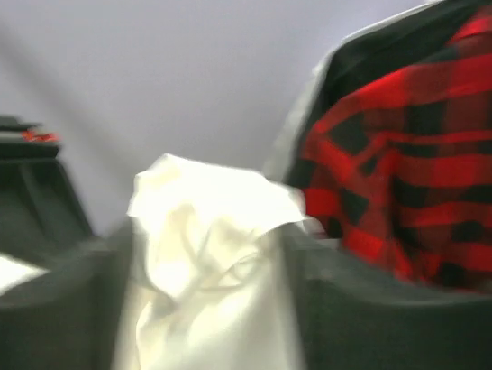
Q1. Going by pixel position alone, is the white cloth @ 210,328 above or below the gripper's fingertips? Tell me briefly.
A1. In the photo, the white cloth @ 210,328 is below the gripper's fingertips.

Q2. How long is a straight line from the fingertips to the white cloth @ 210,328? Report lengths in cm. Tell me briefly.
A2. The gap between the jaw tips and the white cloth @ 210,328 is about 4.3 cm.

